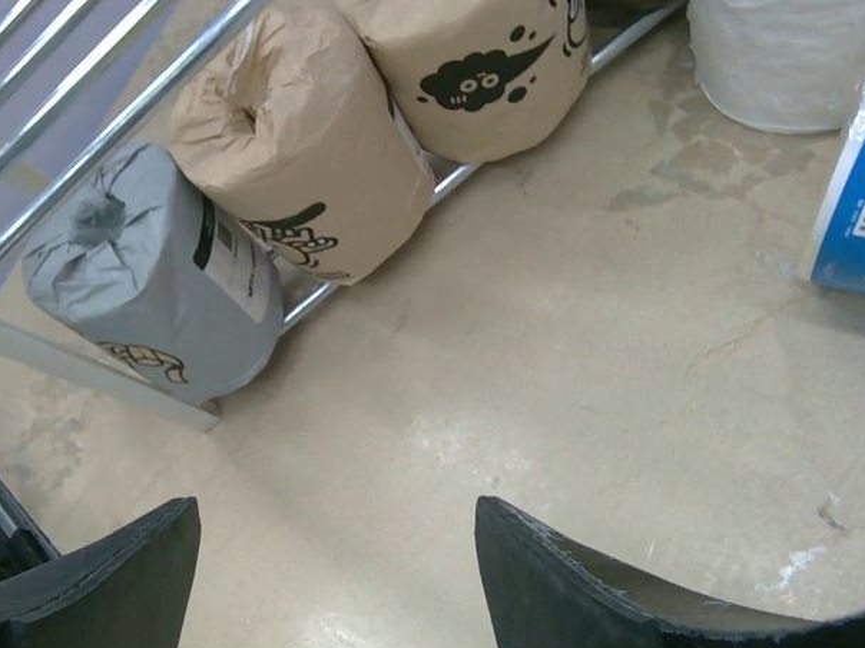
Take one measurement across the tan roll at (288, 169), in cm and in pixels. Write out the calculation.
Actual size ≈ 9.2 cm
Opposite edges: (239, 218), (380, 80)
Size in pixels = √((380 − 239)² + (218 − 80)²) = 197 px
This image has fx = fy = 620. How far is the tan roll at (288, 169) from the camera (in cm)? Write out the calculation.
Depth = focal length × actual size ÷ size in pixels = 620 × 9.2 ÷ 197 = 29.0 cm
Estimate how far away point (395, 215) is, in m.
0.34
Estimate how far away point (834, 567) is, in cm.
23.9
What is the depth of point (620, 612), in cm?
7.3
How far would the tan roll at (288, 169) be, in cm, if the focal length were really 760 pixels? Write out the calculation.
Depth = focal length × actual size ÷ size in pixels = 760 × 9.2 ÷ 197 = 35.5 cm
